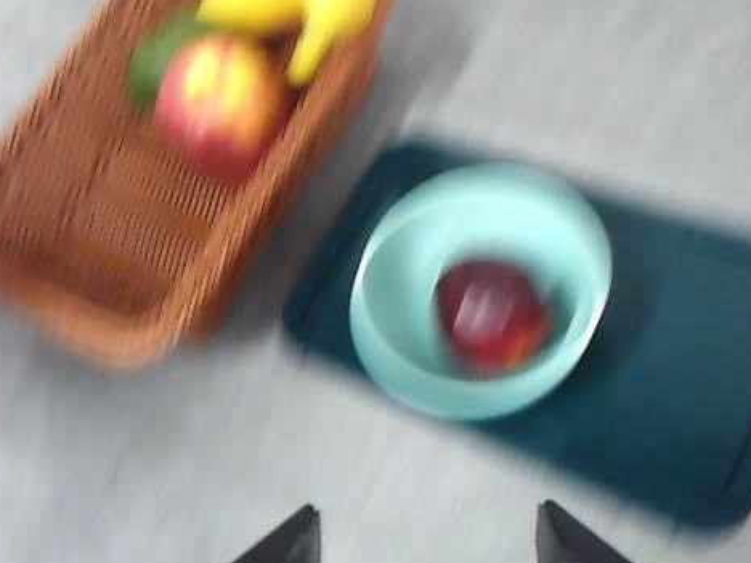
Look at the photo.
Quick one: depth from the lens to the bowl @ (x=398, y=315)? 0.372 m
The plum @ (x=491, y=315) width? 0.048 m
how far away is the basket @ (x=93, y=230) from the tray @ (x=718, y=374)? 0.386 m
